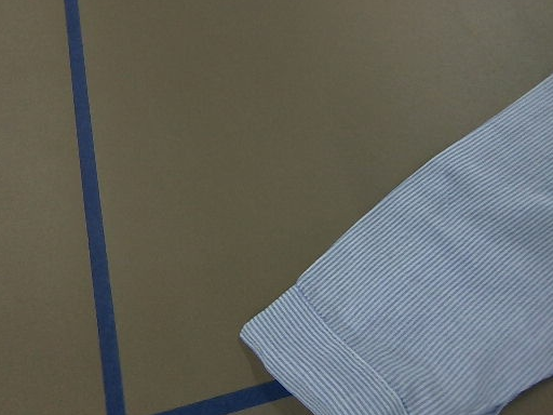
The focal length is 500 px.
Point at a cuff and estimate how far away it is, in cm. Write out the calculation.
Pixel: (296, 345)
Edges: (305, 404), (358, 354)
Apparent size = sqrt((358 - 305)^2 + (404 - 354)^2) = 73 px
Actual size: about 3.7 cm
Distance from the camera = focal length * actual size / apparent size = 500 * 3.7 / 73 = 25.3 cm
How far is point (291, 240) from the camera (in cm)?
30.7
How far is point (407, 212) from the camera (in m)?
0.31
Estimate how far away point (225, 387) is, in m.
0.28
